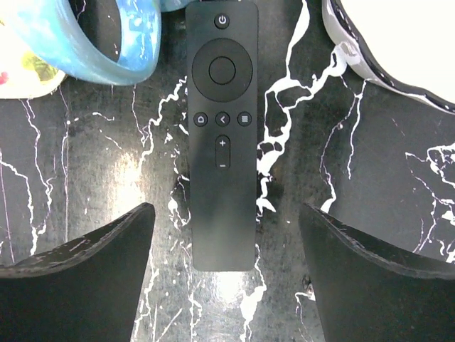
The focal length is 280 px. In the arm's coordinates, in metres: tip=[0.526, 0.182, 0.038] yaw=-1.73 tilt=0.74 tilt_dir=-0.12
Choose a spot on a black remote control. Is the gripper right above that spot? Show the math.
Black remote control: pixel (222, 28)
Where the gripper would land: (227, 205)
Error right in the picture ≈ -0.001 m
Error up in the picture ≈ 0.094 m
Picture right, in the arm's axes = (cos(yaw), sin(yaw)) = (cos(-1.73), sin(-1.73)) = (-0.159, -0.987)
Picture up, in the arm's axes = (-sin(yaw), cos(yaw)) = (0.987, -0.159)
Move = error right * picture right + error up * picture up = -0.001 * (-0.159, -0.987) + 0.094 * (0.987, -0.159) = (0.093, -0.014) m
New position = tip + move = (0.526, 0.182) + (0.093, -0.014) = (0.619, 0.168) m
Distance to move = sqrt(0.093^2 + (-0.014)^2) = 0.094 m
Lined up (within 0.02 m)? 0.094 >= 0.02, so no
